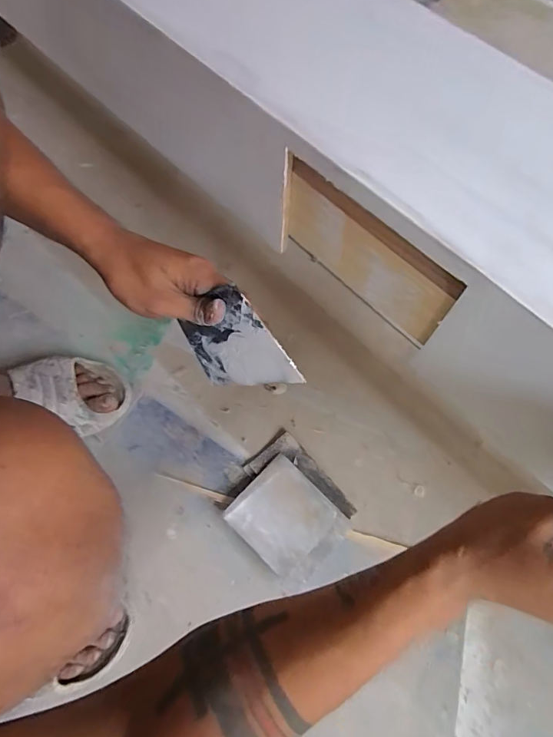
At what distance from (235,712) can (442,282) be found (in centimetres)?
32.8

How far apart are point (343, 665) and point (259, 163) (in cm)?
38.6

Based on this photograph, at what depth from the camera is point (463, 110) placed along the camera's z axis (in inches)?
13.82

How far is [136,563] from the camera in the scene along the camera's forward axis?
20.64 inches

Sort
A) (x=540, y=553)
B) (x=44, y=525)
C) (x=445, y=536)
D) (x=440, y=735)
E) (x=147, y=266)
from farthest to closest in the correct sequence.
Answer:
(x=440, y=735) → (x=147, y=266) → (x=445, y=536) → (x=540, y=553) → (x=44, y=525)

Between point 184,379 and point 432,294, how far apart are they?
38.7 cm

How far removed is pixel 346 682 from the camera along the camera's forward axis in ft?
0.852

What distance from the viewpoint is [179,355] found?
0.639m

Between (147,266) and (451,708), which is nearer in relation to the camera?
(147,266)

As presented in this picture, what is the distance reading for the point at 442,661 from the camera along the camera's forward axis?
47.3 cm

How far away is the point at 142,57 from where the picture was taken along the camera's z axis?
392 millimetres

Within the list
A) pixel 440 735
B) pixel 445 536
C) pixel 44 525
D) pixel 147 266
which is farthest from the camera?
pixel 440 735

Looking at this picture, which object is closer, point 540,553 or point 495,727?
point 540,553

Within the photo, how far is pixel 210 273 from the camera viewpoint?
366mm

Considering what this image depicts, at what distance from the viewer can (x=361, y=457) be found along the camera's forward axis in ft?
1.907

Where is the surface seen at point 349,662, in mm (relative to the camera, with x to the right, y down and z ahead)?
(46, 186, 260)

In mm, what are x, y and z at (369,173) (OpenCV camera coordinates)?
(69, -142, 321)

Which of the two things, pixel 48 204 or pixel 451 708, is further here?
pixel 451 708

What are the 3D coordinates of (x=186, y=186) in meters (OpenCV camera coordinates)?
(-0.155, -0.310, 0.760)

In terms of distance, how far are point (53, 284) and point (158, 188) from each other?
0.251m

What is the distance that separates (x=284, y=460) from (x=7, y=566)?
43.5cm

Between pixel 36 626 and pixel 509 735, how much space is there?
560 mm

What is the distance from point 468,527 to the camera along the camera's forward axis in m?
0.280
